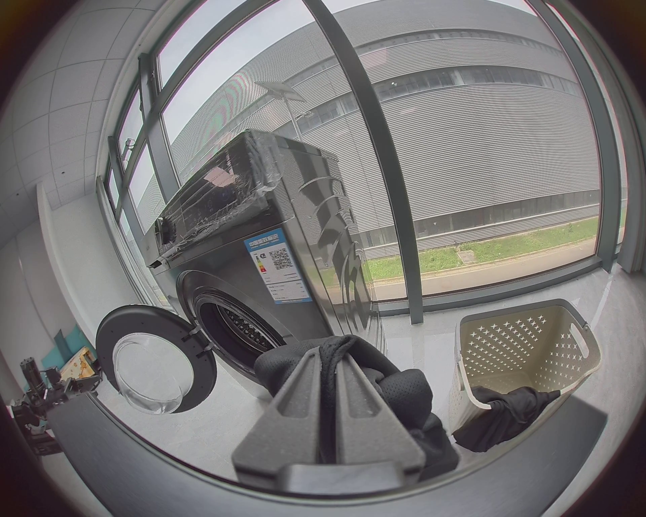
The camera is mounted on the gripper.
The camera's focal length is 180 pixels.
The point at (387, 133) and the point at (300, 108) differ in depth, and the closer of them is the point at (387, 133).
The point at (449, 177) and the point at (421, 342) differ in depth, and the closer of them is the point at (449, 177).
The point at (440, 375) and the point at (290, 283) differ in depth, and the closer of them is the point at (290, 283).
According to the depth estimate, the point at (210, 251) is 264 mm from the camera.
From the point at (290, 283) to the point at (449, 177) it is 774 mm.
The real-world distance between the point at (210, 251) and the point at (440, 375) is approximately 848 mm.
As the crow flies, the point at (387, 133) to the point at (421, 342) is 888 mm.
